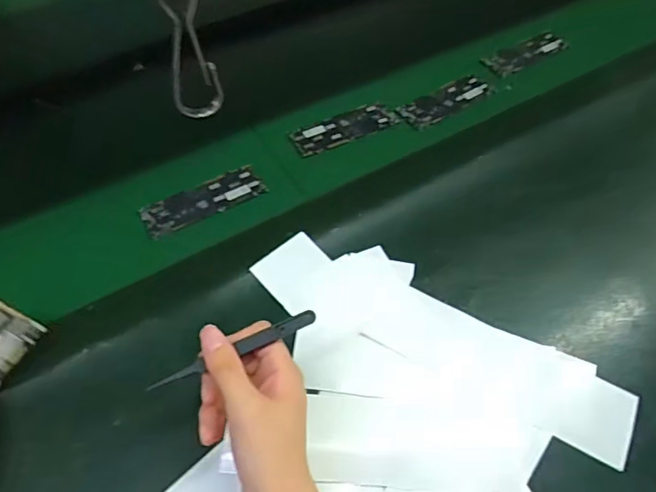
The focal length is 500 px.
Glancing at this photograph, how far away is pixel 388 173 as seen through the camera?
533mm

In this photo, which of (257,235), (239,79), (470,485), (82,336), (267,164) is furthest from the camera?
(239,79)

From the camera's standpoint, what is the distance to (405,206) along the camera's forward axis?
50.7cm

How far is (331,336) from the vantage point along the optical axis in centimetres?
42.2

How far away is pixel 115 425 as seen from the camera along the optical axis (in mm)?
383

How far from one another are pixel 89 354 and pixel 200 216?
16.2cm

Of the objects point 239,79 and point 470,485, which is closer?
point 470,485

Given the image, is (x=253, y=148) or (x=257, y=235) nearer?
(x=257, y=235)

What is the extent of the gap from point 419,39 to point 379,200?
0.454m

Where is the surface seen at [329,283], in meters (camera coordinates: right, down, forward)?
(0.001, 0.034, 0.451)

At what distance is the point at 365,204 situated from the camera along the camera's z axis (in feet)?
1.665

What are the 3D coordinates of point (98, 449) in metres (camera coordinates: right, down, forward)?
(-0.173, 0.154, 0.378)

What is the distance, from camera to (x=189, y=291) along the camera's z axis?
44.1 centimetres

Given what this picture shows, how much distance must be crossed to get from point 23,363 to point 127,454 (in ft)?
0.351

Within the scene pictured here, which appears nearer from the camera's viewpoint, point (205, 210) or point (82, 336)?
point (82, 336)

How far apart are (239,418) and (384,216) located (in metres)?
0.267

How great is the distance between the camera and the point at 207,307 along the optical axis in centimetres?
43.3

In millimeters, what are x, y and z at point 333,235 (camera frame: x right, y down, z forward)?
(5, -10, 480)

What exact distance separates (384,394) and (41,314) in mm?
302

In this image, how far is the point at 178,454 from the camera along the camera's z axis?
14.88 inches

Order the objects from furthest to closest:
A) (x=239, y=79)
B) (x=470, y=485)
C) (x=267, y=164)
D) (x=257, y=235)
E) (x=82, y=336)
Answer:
(x=239, y=79), (x=267, y=164), (x=257, y=235), (x=82, y=336), (x=470, y=485)

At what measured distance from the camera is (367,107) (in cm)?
58.3

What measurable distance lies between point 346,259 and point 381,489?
0.194 metres
